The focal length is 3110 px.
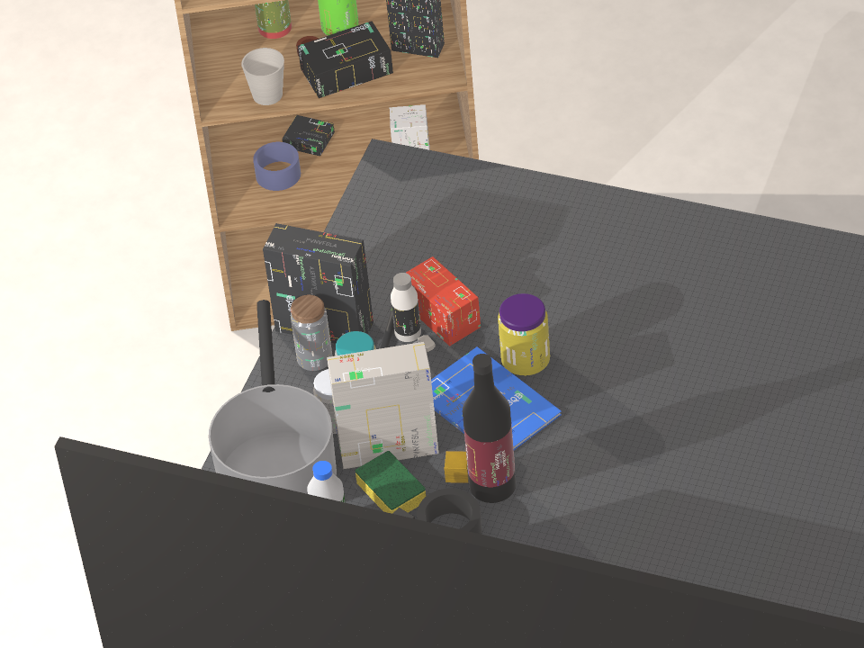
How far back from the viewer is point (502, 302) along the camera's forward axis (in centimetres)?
515.0

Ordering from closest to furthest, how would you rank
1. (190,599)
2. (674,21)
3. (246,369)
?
(190,599), (246,369), (674,21)

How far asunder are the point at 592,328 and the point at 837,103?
163.3 centimetres

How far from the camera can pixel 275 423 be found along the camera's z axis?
5.134m

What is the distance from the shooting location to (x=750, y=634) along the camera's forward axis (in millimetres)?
4278

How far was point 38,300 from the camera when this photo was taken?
646.6 centimetres

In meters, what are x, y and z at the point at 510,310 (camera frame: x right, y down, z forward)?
(0.130, -0.022, 5.135)

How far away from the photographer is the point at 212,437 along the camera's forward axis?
5.031 meters

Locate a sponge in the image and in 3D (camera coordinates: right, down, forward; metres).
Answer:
(390, 483), at (-0.068, 0.258, 5.016)

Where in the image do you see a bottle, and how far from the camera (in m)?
(405, 309), 5.212 m

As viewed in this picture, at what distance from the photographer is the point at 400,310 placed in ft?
17.117

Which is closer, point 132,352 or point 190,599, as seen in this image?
point 190,599

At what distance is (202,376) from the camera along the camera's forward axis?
247.54 inches

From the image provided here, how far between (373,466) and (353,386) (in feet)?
0.545

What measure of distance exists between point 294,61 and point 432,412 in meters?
1.239

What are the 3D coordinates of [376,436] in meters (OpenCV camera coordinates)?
(-0.090, 0.183, 5.043)

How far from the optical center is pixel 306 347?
5.193 meters

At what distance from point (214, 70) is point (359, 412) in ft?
4.133

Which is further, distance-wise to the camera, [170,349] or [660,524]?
[170,349]
